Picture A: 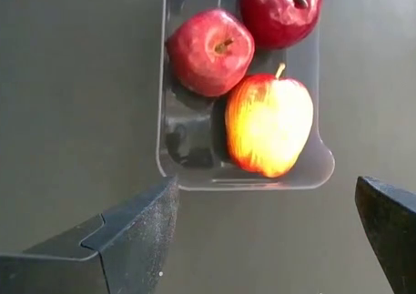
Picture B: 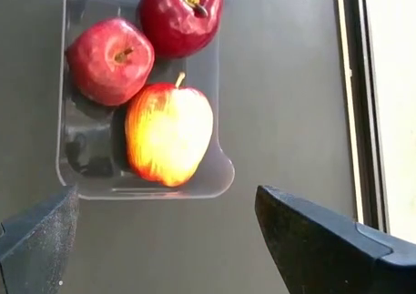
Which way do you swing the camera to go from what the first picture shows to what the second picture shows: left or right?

right

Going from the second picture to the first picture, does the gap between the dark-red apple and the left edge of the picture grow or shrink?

grow

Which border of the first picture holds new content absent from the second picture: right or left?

left

